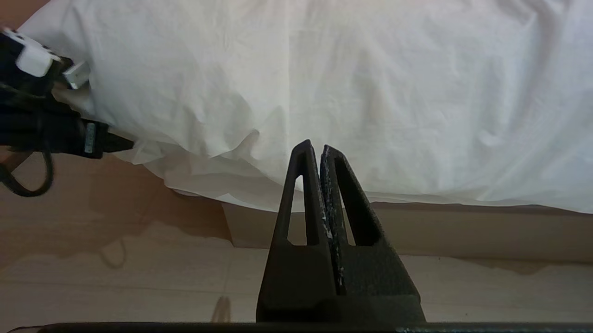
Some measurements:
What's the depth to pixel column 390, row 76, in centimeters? approx. 37.5 centimeters
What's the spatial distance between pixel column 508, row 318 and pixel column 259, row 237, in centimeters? approx. 62.0 centimeters
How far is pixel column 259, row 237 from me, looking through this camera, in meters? approx. 0.775 meters
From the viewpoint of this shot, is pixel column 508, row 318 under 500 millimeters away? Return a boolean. false
